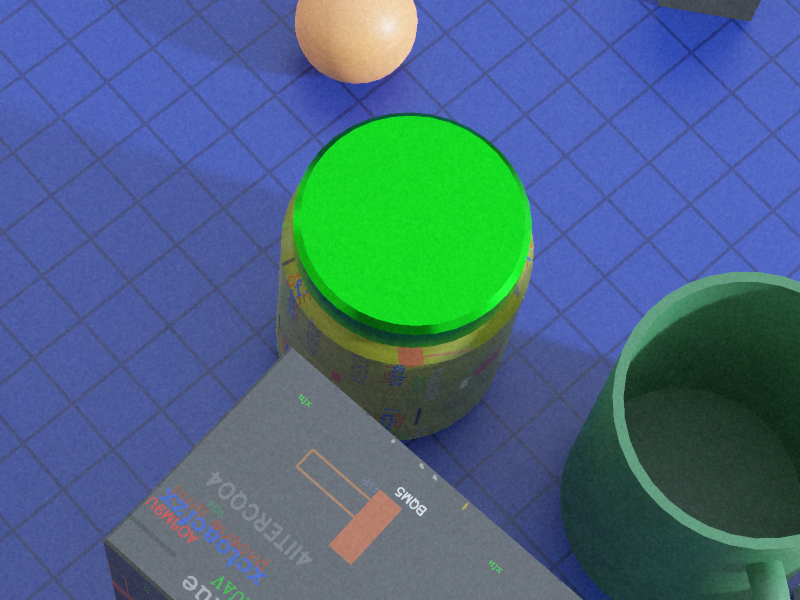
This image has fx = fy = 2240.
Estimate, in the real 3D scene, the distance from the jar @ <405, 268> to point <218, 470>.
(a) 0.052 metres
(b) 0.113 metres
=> b
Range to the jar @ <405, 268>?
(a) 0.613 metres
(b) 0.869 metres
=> a
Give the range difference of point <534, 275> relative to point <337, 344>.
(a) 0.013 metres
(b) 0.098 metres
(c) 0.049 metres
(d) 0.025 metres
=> b
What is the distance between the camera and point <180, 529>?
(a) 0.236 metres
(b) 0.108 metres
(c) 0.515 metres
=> c
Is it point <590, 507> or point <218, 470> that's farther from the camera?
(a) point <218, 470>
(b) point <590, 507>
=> b
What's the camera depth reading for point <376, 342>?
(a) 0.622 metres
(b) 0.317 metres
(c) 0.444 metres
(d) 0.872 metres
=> a
